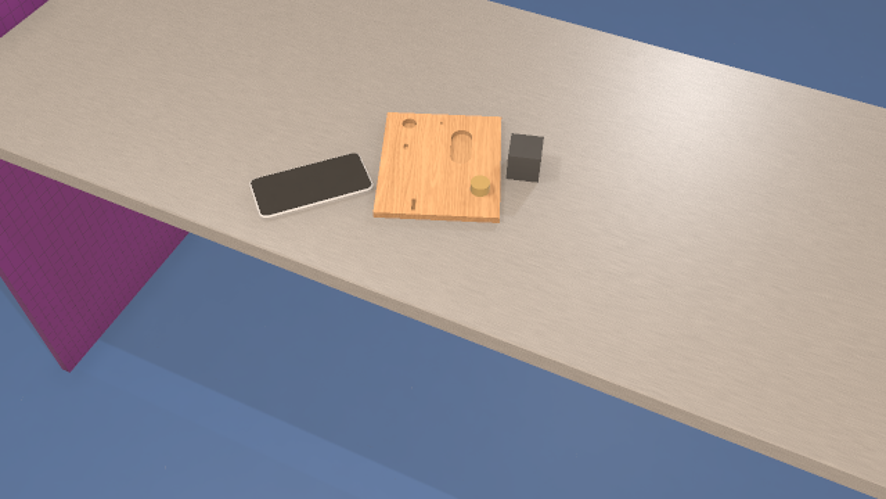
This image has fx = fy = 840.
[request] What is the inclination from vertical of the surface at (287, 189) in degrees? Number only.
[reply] 90
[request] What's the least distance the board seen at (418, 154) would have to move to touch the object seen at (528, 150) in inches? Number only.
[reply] 0.3
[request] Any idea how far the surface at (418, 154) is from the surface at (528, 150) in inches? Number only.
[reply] 5.9
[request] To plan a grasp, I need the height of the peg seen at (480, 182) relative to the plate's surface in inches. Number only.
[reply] 0.5
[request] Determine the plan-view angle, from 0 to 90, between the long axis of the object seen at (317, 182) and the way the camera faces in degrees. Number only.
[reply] 69
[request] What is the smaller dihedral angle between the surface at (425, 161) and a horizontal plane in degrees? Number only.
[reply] 0
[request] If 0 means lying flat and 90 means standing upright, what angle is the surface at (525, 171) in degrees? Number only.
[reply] 90
